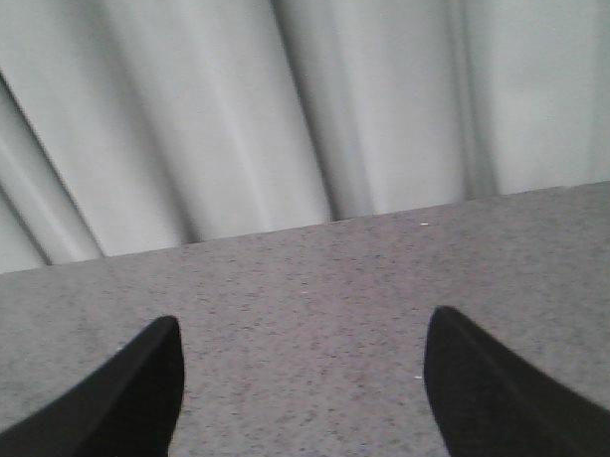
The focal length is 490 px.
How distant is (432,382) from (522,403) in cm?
4.0

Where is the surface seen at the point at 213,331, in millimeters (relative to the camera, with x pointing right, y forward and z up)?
(-80, 430, -90)

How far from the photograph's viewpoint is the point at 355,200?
0.527 m

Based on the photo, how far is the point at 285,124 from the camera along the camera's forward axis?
46.7 centimetres

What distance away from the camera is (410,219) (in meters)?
0.494

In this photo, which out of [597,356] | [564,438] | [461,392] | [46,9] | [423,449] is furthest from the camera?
[46,9]

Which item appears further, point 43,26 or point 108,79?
point 108,79

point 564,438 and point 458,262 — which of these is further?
point 458,262

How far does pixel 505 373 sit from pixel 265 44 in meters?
0.394

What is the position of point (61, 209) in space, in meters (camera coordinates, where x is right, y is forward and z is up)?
(-0.271, 0.544, 0.022)

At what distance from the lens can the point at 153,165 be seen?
1.717 ft

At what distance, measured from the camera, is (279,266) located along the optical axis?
48.2 cm

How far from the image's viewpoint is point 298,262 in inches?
18.92

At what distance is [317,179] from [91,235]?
0.275 m

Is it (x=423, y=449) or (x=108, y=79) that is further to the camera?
(x=108, y=79)

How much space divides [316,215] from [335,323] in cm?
15.3

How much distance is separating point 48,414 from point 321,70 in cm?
41.8

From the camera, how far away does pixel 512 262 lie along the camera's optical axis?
410 millimetres

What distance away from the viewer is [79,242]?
0.571 metres

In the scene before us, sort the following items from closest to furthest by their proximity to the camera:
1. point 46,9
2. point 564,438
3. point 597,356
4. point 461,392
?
point 564,438 → point 461,392 → point 597,356 → point 46,9

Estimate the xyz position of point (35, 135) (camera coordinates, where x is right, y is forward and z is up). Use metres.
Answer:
(-0.275, 0.499, 0.095)

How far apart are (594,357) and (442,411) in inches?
10.78

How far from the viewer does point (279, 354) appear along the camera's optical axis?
15.38 inches
